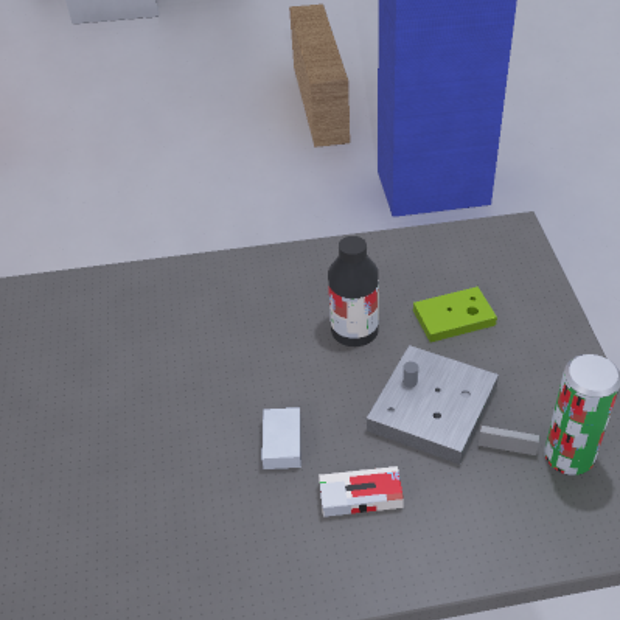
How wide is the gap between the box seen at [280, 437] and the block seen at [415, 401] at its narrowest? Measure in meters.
0.070
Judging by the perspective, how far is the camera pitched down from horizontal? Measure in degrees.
44
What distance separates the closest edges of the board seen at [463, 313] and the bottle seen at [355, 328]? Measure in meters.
0.048
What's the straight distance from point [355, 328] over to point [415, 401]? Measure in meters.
0.120
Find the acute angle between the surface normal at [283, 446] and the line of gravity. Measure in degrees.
0
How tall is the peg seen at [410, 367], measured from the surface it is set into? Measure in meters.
0.024
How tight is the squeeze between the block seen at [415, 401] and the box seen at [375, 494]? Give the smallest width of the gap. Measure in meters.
0.039
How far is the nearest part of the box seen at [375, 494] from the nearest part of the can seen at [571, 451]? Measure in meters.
0.155
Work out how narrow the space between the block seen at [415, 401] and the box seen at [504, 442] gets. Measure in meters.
0.007
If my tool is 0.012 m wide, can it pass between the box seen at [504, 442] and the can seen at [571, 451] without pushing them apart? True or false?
False
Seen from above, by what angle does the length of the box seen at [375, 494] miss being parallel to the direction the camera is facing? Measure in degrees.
89
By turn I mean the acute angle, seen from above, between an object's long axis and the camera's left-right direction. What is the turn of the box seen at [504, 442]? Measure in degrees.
16
